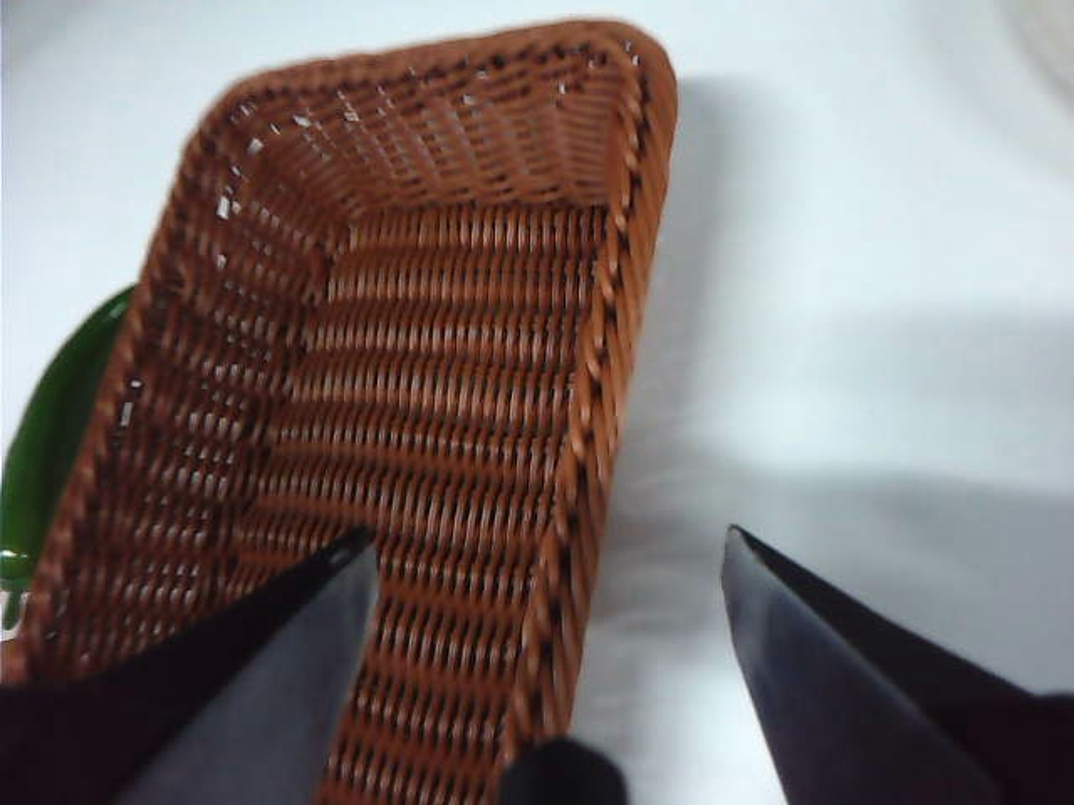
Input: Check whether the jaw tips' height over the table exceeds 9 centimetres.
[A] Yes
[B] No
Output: A
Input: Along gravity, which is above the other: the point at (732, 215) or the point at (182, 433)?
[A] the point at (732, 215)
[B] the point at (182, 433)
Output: B
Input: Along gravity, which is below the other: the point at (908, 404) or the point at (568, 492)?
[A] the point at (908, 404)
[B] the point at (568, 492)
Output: A
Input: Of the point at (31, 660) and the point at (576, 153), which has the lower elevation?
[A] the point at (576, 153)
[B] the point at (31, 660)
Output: A
